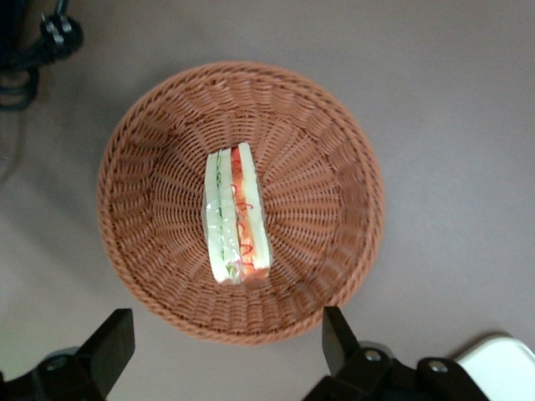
Query: Placing a thin print of this photo face up on a lightbox and looking down, which side would the round reddish-brown wicker basket at x=150, y=242 appear on: left or right?
Result: left
Query: Suppose you stand behind the camera facing the same way. Which shoulder, left or right, is the round reddish-brown wicker basket at x=150, y=242 farther from?
Result: right
